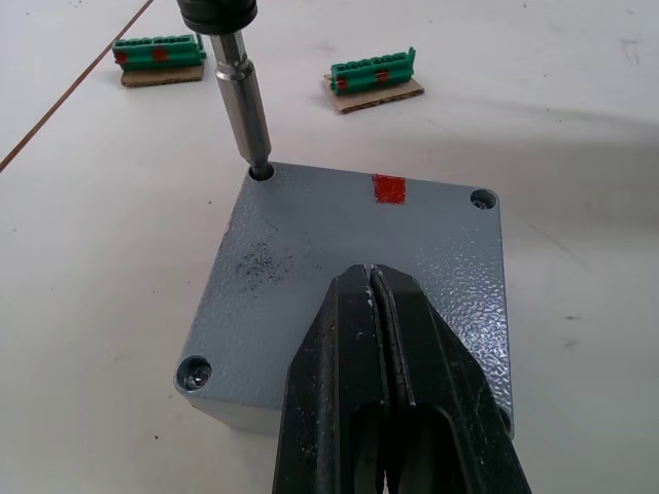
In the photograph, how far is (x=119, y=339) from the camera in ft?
0.505

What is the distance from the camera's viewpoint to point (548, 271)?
174 mm

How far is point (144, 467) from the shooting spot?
0.132 metres

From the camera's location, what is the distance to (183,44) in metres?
0.221

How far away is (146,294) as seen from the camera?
0.163m

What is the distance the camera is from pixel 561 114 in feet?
0.747

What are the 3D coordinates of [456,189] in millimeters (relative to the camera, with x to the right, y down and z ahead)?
(39, -18, 124)

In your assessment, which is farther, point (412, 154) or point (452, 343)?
point (412, 154)

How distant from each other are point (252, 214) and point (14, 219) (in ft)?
0.458

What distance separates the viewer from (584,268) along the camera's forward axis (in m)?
0.175

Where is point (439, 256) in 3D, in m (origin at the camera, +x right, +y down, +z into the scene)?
(0.030, 0.003, 0.112)

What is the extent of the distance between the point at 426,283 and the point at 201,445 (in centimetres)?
9.4

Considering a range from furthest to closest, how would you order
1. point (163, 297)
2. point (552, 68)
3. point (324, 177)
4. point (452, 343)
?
point (552, 68) > point (163, 297) > point (324, 177) > point (452, 343)

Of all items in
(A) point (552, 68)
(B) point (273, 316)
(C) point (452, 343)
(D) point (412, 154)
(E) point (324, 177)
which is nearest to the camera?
(C) point (452, 343)

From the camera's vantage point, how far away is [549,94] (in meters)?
0.237

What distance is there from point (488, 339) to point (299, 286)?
49 mm

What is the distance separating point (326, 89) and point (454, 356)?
19.9 centimetres

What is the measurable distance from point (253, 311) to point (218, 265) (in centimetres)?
1.7

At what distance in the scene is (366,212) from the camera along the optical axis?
0.389 feet

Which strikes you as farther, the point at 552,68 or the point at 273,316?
the point at 552,68

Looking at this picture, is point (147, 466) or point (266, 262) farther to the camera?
point (147, 466)

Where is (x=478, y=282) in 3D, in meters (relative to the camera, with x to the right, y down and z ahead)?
(0.039, 0.009, 0.108)
